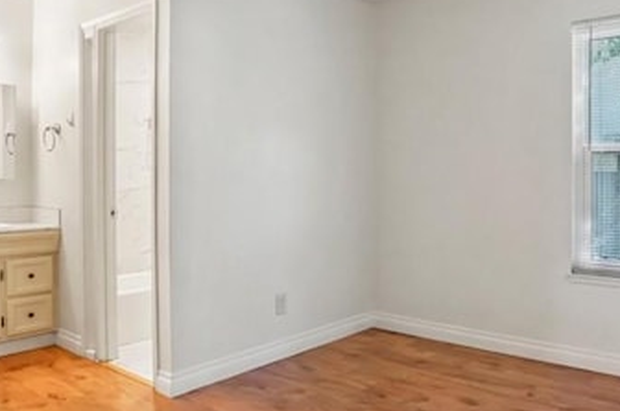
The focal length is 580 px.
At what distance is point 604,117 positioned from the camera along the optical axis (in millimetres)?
3240

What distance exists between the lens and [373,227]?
4476 millimetres

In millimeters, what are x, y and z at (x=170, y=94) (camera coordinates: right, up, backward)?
(-718, 588, -3213)

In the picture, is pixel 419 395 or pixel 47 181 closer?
pixel 419 395

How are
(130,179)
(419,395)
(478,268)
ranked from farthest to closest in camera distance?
(130,179) > (478,268) > (419,395)

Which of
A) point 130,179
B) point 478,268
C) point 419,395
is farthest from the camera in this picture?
point 130,179

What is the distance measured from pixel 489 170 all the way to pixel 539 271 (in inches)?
28.9

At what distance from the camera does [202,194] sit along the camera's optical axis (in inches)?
133

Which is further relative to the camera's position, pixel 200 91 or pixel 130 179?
pixel 130 179

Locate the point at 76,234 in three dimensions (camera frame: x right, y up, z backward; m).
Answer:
(-1.48, -0.19, -4.03)

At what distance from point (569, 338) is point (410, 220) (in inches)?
54.6

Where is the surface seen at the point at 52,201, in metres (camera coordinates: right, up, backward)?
(-1.73, 0.03, -4.30)

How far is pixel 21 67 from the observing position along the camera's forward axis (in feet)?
14.5

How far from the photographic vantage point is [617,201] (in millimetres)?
3225

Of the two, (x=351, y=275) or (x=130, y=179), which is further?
(x=130, y=179)

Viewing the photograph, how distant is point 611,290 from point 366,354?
1.58 meters

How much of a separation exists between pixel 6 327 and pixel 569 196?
3.64 meters

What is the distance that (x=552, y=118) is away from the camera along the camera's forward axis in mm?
3423

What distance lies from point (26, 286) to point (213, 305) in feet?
4.79

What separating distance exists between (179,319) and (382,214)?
1796 mm

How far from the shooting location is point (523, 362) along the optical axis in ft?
11.5

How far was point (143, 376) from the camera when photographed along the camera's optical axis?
3.54 meters

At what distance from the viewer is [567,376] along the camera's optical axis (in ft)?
10.6
